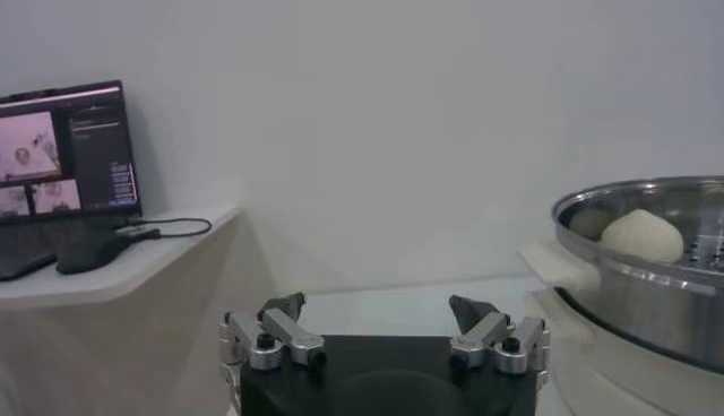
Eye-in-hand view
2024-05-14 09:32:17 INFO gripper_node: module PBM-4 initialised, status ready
**Question:** The surface at (657,320) closer than 50 centimeters to the lens?
**Answer:** Yes.

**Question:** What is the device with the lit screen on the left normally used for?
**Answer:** It is a computer, normally used for running programs and viewing information.

**Question:** Depth of the steamer at (649,271) from the viewer? Use a full sentence.
**Answer:** The steamer at (649,271) has a depth from the camera of 27.3 centimeters.

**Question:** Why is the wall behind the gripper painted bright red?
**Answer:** The wall isn't red; it is a plain whitish grey.

**Question:** How far away from the viewer does the surface at (623,16) sit? Tell me briefly.
**Answer:** The camera depth at the surface at (623,16) is 61.6 centimeters.

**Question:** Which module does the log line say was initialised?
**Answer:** PBM-4

**Question:** How far into the scene is the surface at (494,154), counting from the camera? Use a full sentence.
**Answer:** The image puts the surface at (494,154) at a depth of 67.9 centimeters.

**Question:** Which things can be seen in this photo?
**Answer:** A laptop, a black mouse-like device, a cable, a white shelf, a metal pot with a white bun in it, and a robot gripper are in view.

